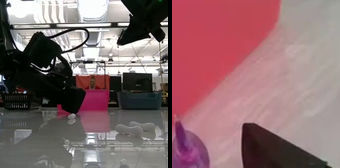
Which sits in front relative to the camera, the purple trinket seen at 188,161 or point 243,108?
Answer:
The purple trinket seen at 188,161 is nearer.
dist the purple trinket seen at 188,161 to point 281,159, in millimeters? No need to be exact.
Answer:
Estimated: 48mm.
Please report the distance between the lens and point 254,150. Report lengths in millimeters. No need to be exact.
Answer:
That's 94mm.
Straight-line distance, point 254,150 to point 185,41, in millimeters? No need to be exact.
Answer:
Around 45mm.
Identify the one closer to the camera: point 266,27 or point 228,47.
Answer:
Pretty sure it's point 228,47.
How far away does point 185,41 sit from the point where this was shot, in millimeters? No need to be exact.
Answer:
The depth is 115mm.
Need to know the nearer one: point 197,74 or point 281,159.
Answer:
That's point 281,159.
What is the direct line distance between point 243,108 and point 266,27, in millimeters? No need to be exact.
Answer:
Just about 49mm.
